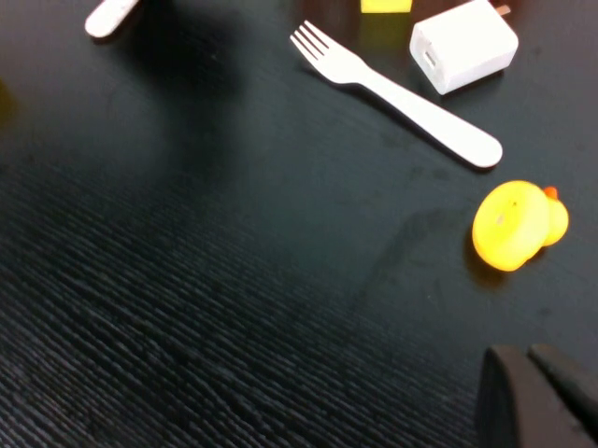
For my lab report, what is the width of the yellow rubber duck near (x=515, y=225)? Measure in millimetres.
about 40 millimetres
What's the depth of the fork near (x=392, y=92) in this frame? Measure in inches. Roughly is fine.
about 15 inches
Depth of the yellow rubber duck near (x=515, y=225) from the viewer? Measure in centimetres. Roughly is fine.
about 30 centimetres
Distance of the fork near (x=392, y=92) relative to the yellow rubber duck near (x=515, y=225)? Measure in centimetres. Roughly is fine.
about 12 centimetres
